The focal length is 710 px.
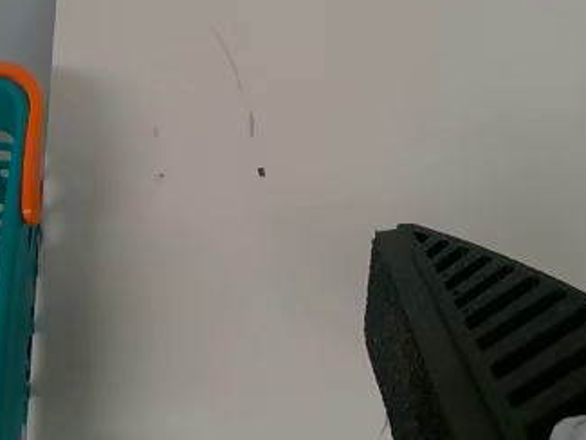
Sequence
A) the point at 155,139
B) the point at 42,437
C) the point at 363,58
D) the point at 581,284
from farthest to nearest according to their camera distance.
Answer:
the point at 363,58, the point at 155,139, the point at 581,284, the point at 42,437

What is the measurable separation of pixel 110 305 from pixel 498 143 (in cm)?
23.5

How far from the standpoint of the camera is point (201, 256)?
37.8cm

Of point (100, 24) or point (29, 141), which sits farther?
point (100, 24)

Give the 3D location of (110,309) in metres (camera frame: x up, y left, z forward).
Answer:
(-0.046, 0.095, 0.361)

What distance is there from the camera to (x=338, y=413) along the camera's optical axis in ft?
1.10

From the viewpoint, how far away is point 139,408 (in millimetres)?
336

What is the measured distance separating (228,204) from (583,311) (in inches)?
12.11

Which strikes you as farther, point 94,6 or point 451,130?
point 94,6

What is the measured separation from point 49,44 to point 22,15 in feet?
0.12

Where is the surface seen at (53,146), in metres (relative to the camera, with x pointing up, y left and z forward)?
(0.044, 0.146, 0.414)

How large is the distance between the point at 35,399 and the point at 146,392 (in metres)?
0.06

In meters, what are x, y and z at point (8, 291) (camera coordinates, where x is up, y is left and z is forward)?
(-0.032, 0.126, 0.300)

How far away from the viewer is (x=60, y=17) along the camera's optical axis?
473 mm

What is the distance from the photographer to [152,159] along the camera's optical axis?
41.0 cm

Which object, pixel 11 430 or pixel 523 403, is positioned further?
pixel 11 430

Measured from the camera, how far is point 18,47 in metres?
0.58

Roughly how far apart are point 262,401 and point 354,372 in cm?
4.6

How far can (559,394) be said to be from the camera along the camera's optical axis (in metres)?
0.09

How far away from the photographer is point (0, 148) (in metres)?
0.43

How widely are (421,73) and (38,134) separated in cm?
23.4

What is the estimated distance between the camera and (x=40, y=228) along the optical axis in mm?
351

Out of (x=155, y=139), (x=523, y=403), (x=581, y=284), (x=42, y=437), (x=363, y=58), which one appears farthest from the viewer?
(x=363, y=58)
